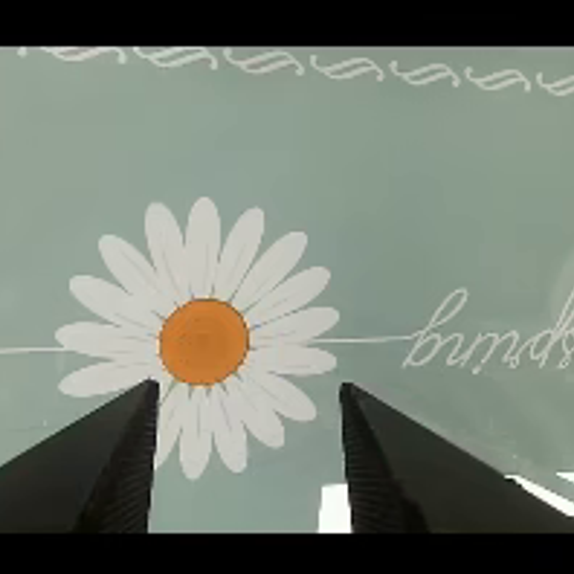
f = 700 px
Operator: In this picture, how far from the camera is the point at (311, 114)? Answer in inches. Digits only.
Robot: 11.3
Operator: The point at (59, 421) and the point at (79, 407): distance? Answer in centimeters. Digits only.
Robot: 1.0
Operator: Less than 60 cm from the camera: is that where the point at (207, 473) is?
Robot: yep
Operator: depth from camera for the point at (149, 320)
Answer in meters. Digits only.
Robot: 0.285
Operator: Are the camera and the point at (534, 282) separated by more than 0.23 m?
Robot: yep
